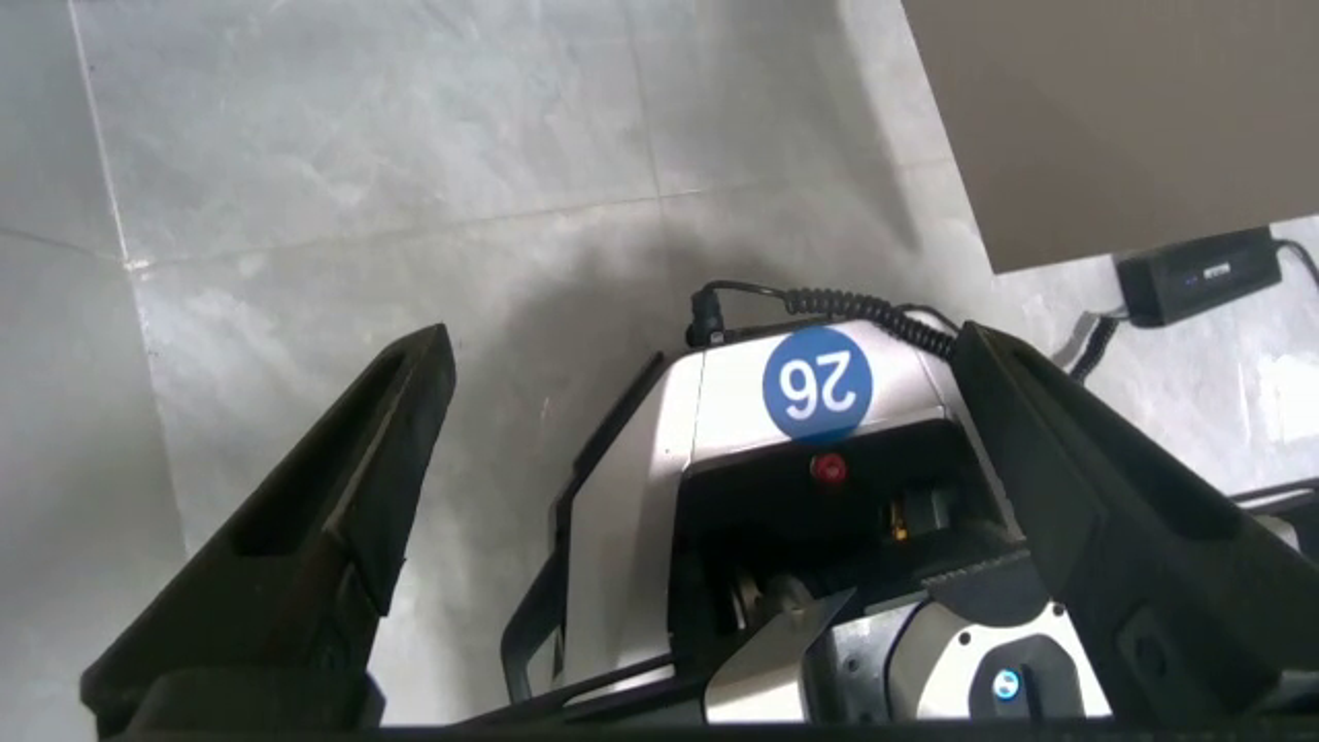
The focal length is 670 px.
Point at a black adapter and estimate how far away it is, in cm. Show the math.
Pixel: (1184, 279)
Endpoints: (1124, 294), (1277, 262)
Apparent size = sqrt((1277 - 1124)^2 + (294 - 262)^2) = 156 px
True size: about 21.8 cm
Depth = focal length * true size / apparent size = 670 * 21.8 / 156 = 93.6 cm
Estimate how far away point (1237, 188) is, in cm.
48.4
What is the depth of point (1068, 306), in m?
0.920
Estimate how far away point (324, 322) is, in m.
0.728
